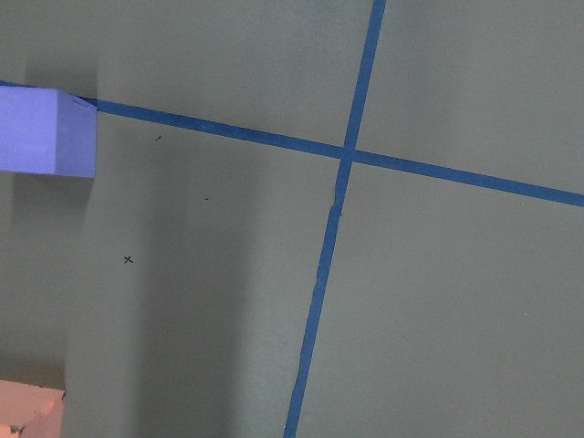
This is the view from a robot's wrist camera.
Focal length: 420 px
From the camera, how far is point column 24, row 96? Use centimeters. 29.6 centimeters
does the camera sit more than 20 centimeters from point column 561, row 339 yes
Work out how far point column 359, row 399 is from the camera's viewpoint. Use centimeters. 36.8 centimeters
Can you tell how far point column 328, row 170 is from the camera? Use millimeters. 358 millimeters
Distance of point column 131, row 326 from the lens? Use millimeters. 365 millimeters
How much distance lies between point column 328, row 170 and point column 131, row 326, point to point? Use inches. 8.5 inches
